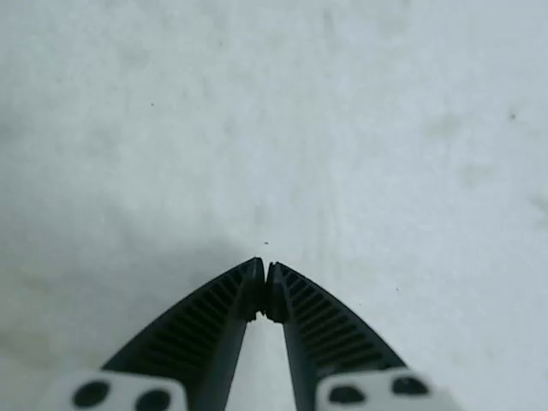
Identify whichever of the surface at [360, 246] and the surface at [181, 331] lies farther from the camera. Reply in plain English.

The more distant is the surface at [360, 246].

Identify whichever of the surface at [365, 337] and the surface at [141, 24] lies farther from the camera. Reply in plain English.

The more distant is the surface at [141, 24].

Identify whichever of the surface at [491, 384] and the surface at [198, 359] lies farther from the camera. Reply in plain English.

The more distant is the surface at [491, 384].

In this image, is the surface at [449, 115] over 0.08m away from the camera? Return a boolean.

true

